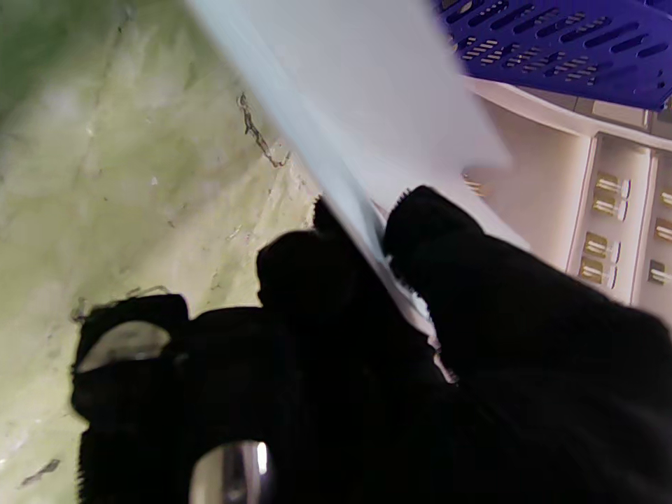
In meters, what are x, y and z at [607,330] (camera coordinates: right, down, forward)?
(0.047, 0.014, 0.066)

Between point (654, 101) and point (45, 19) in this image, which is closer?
point (45, 19)

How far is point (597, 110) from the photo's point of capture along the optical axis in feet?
2.62

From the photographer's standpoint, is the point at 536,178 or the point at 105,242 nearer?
the point at 105,242

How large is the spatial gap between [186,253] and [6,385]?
0.09 metres

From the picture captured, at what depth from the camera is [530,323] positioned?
0.07m

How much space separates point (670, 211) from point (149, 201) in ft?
2.89

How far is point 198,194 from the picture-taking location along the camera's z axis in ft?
0.62

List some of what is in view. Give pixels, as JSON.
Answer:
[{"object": "sheet", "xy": [369, 90]}]

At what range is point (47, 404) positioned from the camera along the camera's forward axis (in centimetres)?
14.2

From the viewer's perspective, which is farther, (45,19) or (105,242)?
(105,242)

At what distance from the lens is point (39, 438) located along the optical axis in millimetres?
143

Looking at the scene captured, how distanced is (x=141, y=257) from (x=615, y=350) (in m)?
0.17

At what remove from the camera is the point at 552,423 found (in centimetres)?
5.7

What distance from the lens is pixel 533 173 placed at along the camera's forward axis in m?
0.73

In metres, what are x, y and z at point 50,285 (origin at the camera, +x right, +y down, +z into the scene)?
(-0.097, 0.011, 0.129)

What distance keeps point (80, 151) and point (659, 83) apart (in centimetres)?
52.9

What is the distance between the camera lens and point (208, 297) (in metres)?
0.23
